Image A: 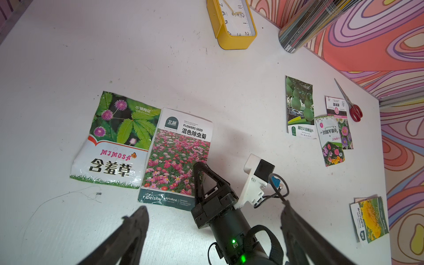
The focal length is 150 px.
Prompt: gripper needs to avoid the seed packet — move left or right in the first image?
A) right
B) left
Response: A

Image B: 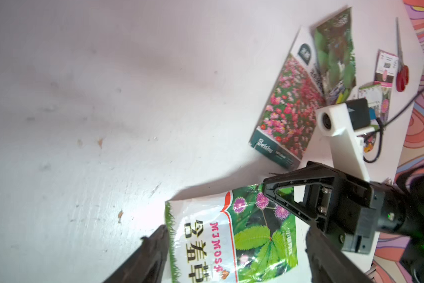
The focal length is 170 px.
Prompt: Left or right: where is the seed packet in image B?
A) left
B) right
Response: B

